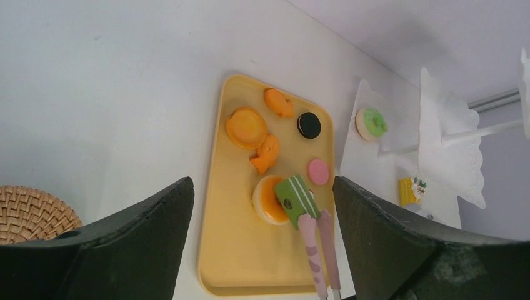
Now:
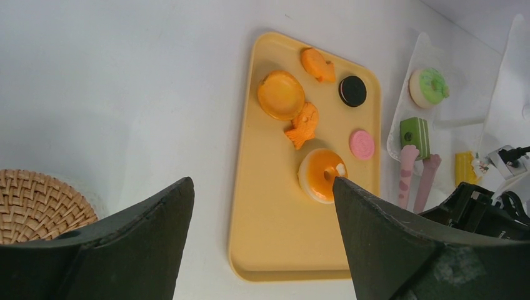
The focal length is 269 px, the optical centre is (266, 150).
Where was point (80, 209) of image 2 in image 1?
[70, 221]
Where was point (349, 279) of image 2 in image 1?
[312, 293]
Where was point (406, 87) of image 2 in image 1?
[353, 122]
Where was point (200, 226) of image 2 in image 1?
hidden
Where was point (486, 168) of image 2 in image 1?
[423, 191]
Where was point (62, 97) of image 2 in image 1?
[47, 125]
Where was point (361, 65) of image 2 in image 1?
[316, 103]
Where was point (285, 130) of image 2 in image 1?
[250, 158]
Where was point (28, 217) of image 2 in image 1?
[23, 227]
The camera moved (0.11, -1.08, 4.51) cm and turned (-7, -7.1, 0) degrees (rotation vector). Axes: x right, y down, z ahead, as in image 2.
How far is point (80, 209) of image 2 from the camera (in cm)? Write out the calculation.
Same point in image 1: (70, 221)
Lens distortion: small
Without the rotation = (70, 221) rotated by (7, 7.1, 0) degrees = (121, 183)
Shift in x = 121 − 80 = 41 px
Pixels from centre = 121 − 266 = -145 px
Depth = (focal length × move right − pixels from centre × move ahead) / shift = (269 × 0.11 − (-145) × 4.51) / 41 = (29.59 − (-653.95)) / 41 = 683.54 / 41 = 16.7 cm
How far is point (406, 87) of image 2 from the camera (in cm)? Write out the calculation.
Same point in image 1: (353, 122)
Lens distortion: small
Without the rotation = (353, 122) rotated by (7, 7.1, 0) degrees = (394, 86)
Shift in x = 394 − 406 = -12 px
Pixels from centre = 394 − 266 = 128 px
Depth = (focal length × move right − pixels from centre × move ahead) / shift = (269 × 0.11 − 128 × 4.51) / (-12) = (29.59 − 577.28) / (-12) = -547.69 / (-12) = 45.6 cm
